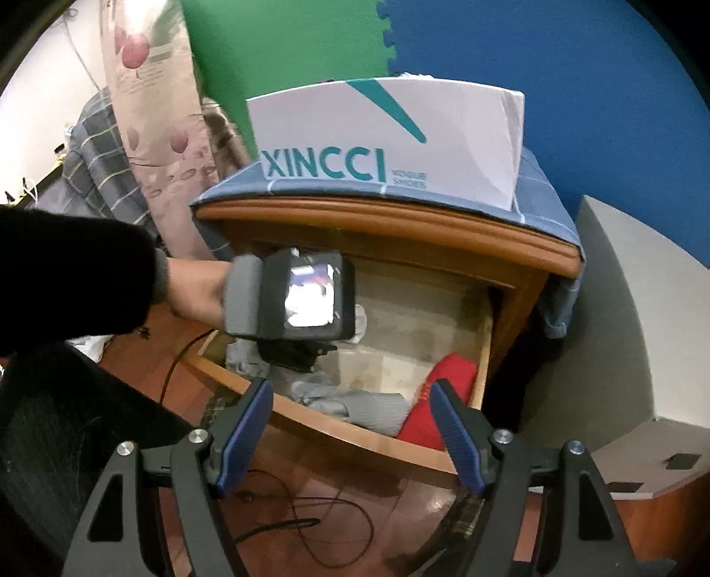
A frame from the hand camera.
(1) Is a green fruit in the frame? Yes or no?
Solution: no
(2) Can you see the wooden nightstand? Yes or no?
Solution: yes
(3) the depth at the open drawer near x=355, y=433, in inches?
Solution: 7.8
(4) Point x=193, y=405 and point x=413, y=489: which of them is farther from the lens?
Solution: point x=193, y=405
